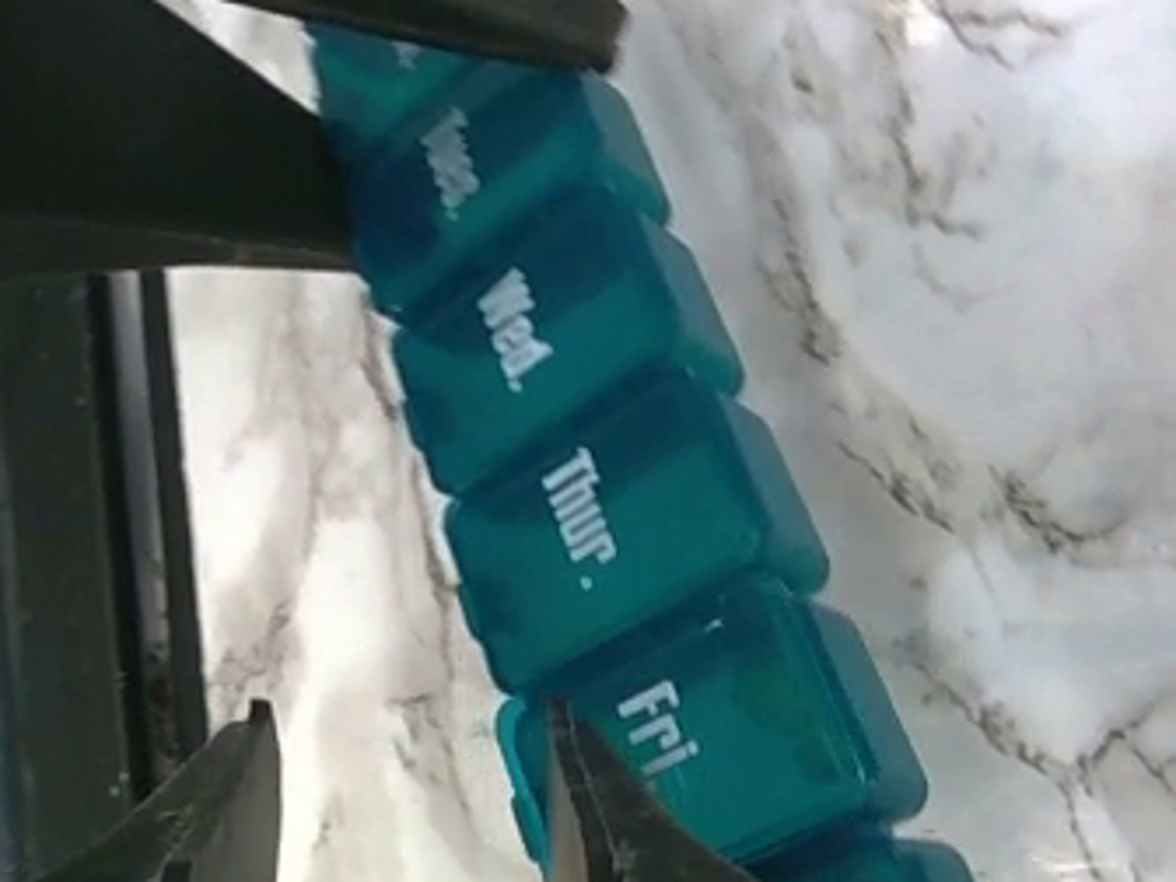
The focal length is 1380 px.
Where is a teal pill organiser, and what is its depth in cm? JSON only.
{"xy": [663, 495], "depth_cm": 15.5}
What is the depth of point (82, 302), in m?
0.374
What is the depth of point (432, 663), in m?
0.294
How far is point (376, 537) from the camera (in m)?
0.304
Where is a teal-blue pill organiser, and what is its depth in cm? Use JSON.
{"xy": [750, 705], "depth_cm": 14.4}
